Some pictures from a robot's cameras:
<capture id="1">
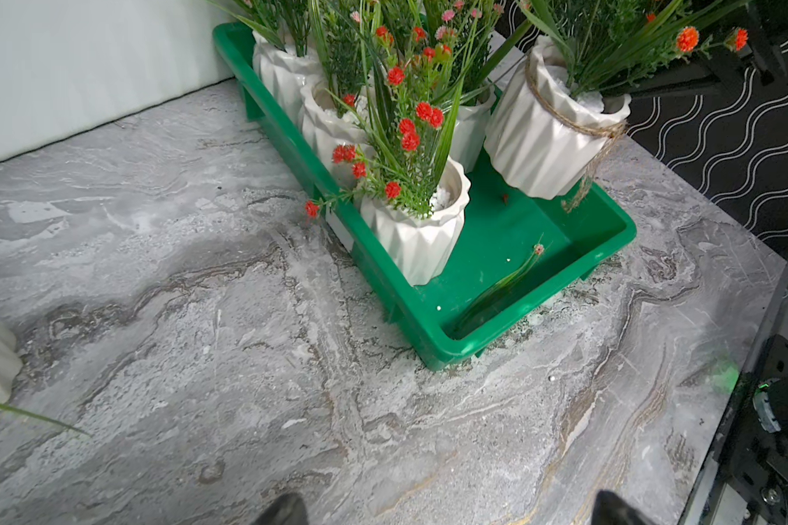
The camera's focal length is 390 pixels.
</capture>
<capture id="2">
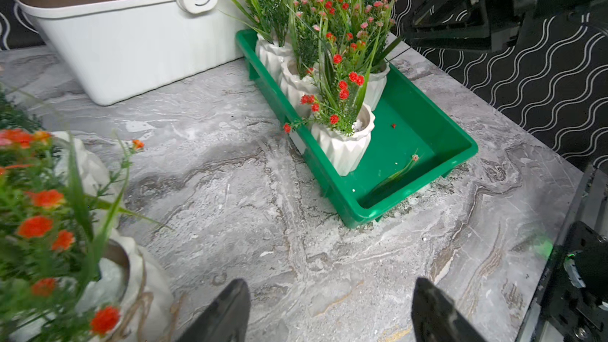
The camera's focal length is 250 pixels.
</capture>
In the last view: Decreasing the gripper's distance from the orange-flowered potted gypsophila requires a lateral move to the left.
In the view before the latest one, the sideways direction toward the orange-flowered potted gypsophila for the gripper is right.
